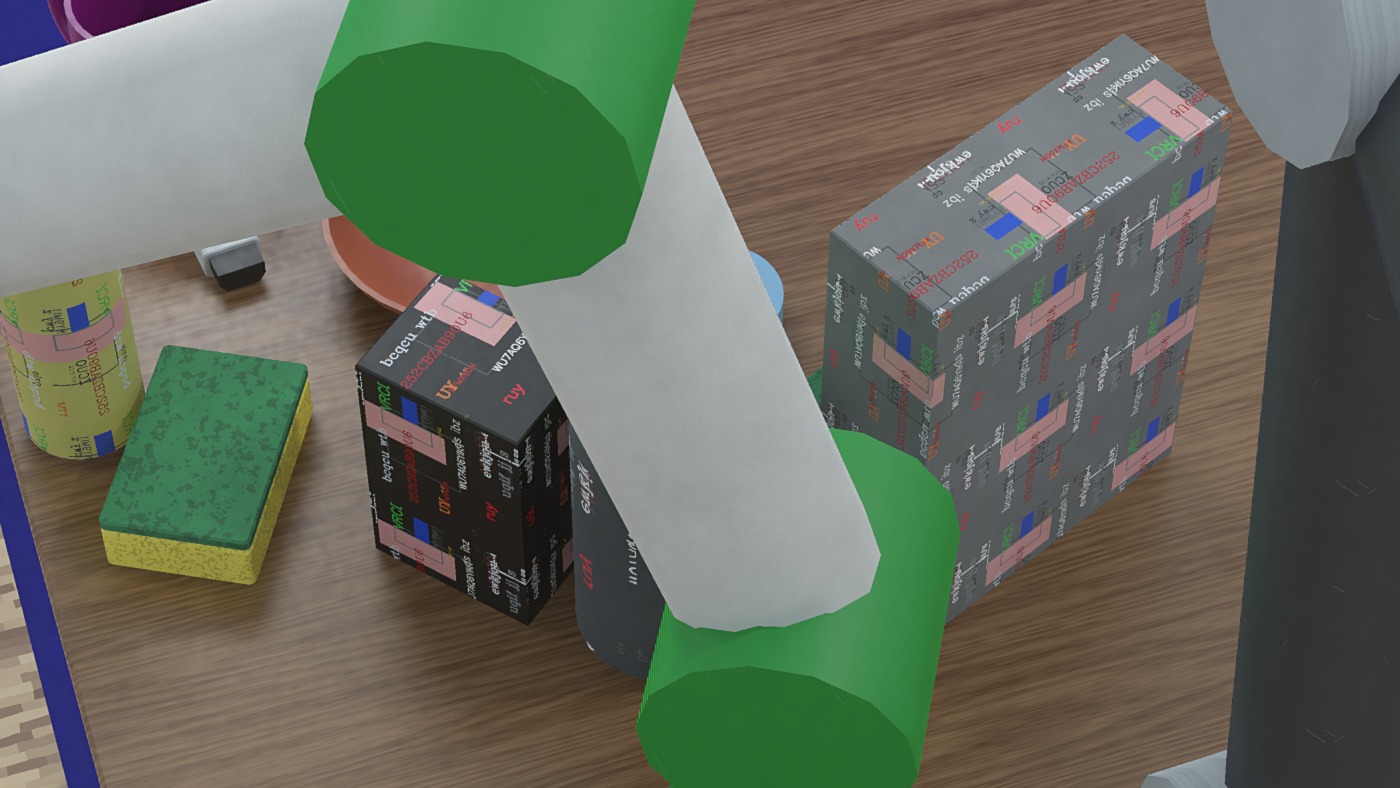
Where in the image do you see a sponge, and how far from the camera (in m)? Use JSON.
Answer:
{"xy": [207, 464], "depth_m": 1.381}

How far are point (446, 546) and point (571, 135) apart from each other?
0.492m

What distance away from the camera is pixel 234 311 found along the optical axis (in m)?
1.476

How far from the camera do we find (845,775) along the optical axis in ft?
3.601

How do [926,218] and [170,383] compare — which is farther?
[170,383]

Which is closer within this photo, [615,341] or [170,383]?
[615,341]

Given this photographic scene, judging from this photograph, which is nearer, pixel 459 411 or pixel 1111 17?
pixel 459 411

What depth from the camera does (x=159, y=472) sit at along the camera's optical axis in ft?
4.520

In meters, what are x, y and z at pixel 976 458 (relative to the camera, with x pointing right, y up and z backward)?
(0.108, -0.025, -1.291)

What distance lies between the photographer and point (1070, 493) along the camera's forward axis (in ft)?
4.513

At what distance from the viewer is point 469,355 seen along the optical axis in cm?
130.2

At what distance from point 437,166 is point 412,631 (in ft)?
1.595

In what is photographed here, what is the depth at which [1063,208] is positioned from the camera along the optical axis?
123.1cm

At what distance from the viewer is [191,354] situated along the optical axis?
141.9 cm

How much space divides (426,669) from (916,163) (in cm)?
35.8

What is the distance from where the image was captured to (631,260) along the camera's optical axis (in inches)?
37.59

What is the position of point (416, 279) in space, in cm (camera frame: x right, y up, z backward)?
(-12.7, 5.1, -148.3)

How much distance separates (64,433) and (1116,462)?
1.460 feet
